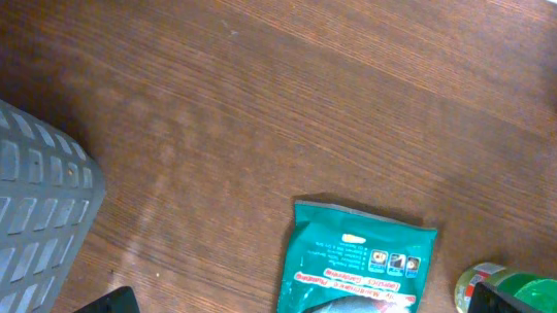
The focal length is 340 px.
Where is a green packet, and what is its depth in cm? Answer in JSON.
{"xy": [359, 253], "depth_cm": 31.2}
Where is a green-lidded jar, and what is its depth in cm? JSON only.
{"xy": [537, 289], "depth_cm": 25.6}
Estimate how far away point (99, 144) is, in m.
0.333
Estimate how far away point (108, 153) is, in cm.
33.3
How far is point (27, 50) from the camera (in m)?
0.338
